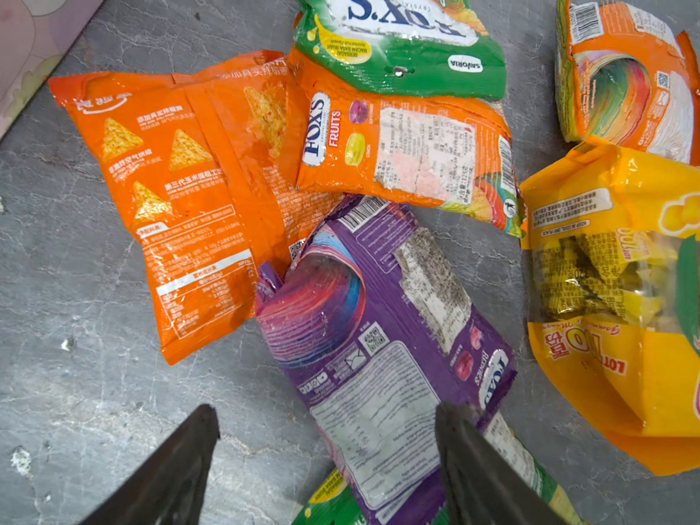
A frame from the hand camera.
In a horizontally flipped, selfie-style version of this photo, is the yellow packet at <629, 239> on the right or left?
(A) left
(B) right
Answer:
(A)
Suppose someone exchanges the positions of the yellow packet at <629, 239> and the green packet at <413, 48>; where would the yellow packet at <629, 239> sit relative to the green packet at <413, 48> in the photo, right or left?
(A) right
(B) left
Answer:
(B)
